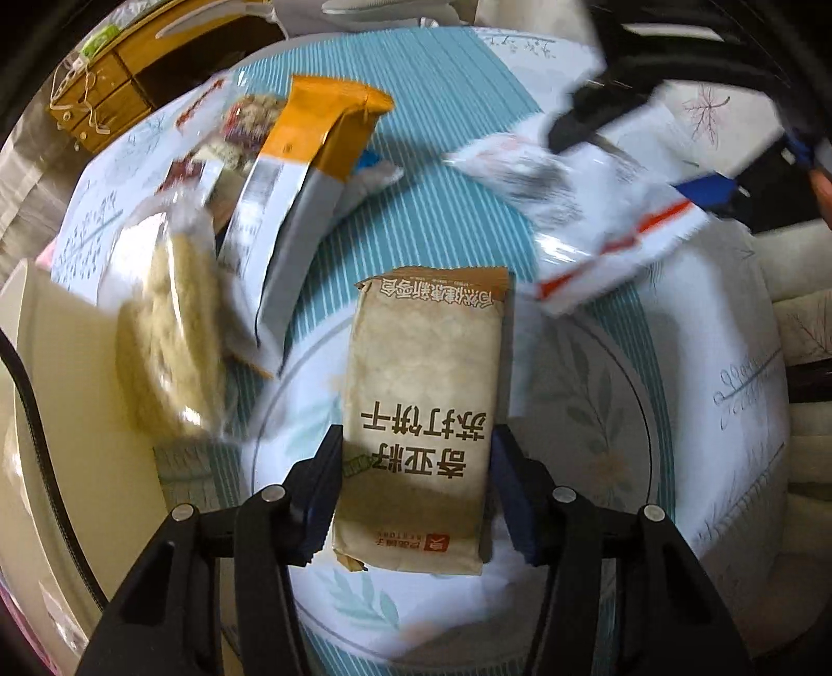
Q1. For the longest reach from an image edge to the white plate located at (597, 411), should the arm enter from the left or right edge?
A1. left

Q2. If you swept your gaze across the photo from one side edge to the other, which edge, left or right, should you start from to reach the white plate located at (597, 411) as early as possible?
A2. right

